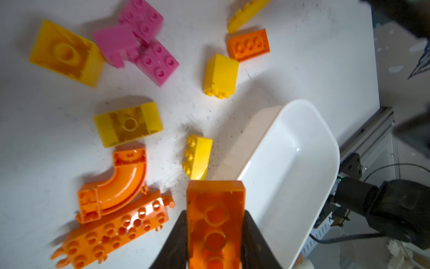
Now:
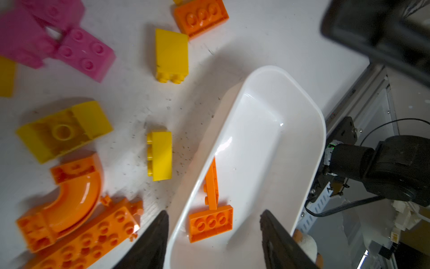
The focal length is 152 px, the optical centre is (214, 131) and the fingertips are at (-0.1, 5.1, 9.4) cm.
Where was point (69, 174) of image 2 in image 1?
[124, 160]
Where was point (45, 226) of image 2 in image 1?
[97, 201]
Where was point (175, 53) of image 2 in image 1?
[227, 75]
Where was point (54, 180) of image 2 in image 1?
[113, 163]
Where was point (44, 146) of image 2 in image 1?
[115, 133]
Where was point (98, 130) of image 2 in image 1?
[154, 127]
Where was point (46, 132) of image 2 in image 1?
[117, 122]
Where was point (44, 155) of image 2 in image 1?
[111, 141]
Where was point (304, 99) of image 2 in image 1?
[325, 132]
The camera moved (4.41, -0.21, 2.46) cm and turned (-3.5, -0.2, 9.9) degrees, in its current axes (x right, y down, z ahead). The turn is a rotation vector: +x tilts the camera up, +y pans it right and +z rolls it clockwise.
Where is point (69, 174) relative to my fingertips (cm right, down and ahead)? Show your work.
Match in image 1: (124, 160)
Lens distortion: small
Without the rotation = (124, 160) rotated by (3.5, 0.2, -9.9) degrees = (131, 165)
Disparity in x = 131 - 69 = 62 px
Pixels from centre = 131 - 214 = -83 px
Depth = (focal length * move right - pixels from centre * move ahead) / disparity = (152 * 4.41 - (-83) * 2.46) / 62 = (670.32 - (-204.18)) / 62 = 874.5 / 62 = 14.1 cm
Right of the camera ≈ -13.5 cm
Down from the camera ≈ 3.7 cm
Offset = (right, down, depth) - fingertips = (-13.5, 3.7, 14.1) - (-0.1, 5.1, 9.4) = (-13.4, -1.4, 4.7) cm
Between the fingers? no
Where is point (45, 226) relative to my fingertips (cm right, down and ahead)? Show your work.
Match in image 1: (97, 201)
Lens distortion: small
Without the rotation = (97, 201) rotated by (3.5, 0.2, -9.9) degrees = (114, 208)
Disparity in x = 114 - 45 = 69 px
Pixels from centre = 114 - 214 = -100 px
Depth = (focal length * move right - pixels from centre * move ahead) / disparity = (152 * 4.41 - (-100) * 2.46) / 69 = (670.32 - (-246)) / 69 = 916.32 / 69 = 13.3 cm
Right of the camera ≈ -14.9 cm
Down from the camera ≈ 7.8 cm
Offset = (right, down, depth) - fingertips = (-14.9, 7.8, 13.3) - (-0.1, 5.1, 9.4) = (-14.8, 2.7, 3.9) cm
Between the fingers? no
